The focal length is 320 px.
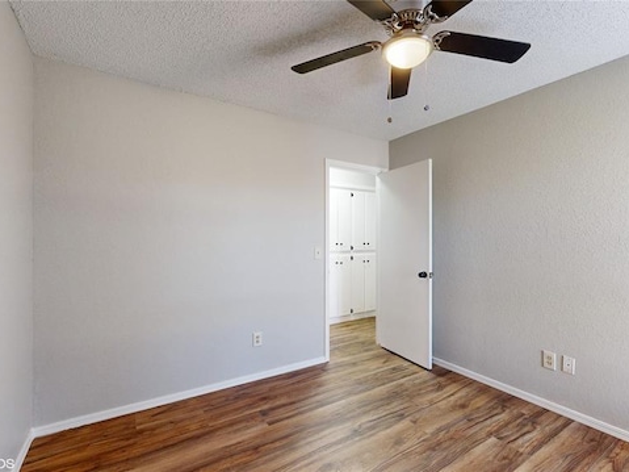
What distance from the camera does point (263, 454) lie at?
71.1 inches

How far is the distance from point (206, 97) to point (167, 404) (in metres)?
2.32

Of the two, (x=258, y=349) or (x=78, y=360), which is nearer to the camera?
(x=78, y=360)

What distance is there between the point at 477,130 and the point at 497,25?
3.81 ft

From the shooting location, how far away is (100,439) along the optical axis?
77.3 inches

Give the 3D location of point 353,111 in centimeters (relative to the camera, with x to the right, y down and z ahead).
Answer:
(35, -109, 275)

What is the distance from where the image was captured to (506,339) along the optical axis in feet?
8.09

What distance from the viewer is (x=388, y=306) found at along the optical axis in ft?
11.0

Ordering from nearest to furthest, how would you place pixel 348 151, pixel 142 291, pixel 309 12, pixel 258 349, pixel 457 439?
pixel 309 12 < pixel 457 439 < pixel 142 291 < pixel 258 349 < pixel 348 151

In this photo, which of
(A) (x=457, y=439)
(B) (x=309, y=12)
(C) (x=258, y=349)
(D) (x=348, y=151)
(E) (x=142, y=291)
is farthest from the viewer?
(D) (x=348, y=151)

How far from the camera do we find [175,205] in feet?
7.92

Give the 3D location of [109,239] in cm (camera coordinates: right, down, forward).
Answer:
(-136, 3, 220)

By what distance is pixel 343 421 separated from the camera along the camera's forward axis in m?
2.11

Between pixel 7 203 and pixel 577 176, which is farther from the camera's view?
pixel 577 176

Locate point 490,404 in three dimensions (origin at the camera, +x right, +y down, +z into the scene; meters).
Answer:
(1.30, 1.24, 2.27)

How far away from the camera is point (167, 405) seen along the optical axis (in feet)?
7.68

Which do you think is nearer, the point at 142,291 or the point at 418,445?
the point at 418,445

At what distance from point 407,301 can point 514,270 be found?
1011 millimetres

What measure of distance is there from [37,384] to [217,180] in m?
1.72

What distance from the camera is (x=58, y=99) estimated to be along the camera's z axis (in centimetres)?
207

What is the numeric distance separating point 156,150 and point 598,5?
2.69 m

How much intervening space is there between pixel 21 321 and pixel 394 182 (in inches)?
119

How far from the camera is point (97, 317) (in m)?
2.16
